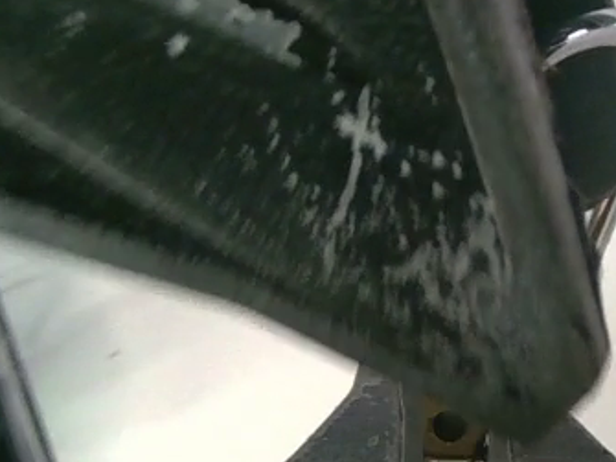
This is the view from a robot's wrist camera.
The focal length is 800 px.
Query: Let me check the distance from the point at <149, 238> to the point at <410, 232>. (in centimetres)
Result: 2.0 centimetres
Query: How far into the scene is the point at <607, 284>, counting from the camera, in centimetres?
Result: 47.2 centimetres
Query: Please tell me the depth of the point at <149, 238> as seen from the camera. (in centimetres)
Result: 6.5 centimetres
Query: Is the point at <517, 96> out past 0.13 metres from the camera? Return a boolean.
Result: false
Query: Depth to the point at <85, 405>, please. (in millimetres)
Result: 484 millimetres
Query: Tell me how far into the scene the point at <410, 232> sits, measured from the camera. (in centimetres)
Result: 6.1 centimetres
